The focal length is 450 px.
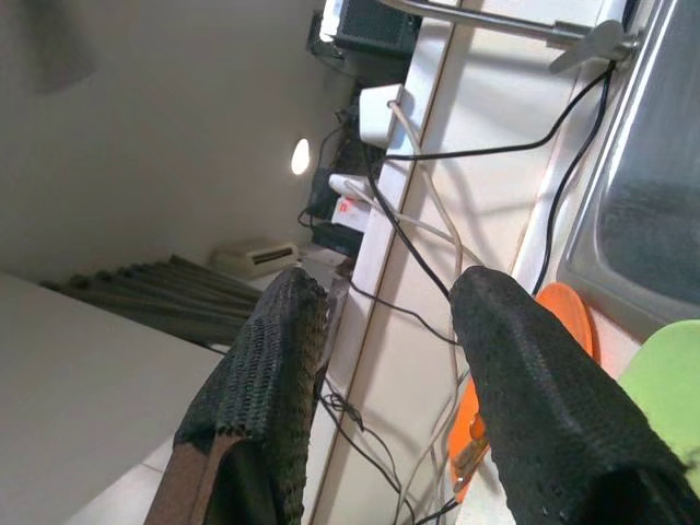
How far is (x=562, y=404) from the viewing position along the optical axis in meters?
0.061

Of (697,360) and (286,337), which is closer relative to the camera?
(286,337)

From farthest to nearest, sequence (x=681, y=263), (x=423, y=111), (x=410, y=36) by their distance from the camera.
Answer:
(x=410, y=36) → (x=423, y=111) → (x=681, y=263)

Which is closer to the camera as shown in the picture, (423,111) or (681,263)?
(681,263)

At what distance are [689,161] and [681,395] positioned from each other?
1.052 feet

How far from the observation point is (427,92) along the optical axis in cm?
56.1

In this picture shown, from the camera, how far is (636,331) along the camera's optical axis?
11.46 inches

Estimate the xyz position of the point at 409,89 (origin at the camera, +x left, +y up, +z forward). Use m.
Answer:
(-0.074, 0.226, 0.564)

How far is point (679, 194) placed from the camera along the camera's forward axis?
0.429 m

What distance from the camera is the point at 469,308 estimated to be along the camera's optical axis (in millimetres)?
94

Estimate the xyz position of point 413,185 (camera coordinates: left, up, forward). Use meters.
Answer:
(-0.085, 0.109, 0.608)

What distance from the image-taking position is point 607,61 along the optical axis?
506 mm

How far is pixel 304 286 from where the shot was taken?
93mm

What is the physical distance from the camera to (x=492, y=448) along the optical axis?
81 mm

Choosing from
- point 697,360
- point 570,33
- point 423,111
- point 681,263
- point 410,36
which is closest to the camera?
point 697,360

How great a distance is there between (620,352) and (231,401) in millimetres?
322

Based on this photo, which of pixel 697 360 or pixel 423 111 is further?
pixel 423 111

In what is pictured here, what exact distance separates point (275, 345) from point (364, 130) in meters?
0.528

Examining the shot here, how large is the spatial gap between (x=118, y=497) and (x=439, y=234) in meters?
0.858

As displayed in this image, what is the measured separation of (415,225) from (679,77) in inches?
12.88

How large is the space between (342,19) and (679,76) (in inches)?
18.69

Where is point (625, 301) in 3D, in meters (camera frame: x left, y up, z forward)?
(-0.202, -0.028, 0.322)

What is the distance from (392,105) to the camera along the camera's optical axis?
0.536 metres
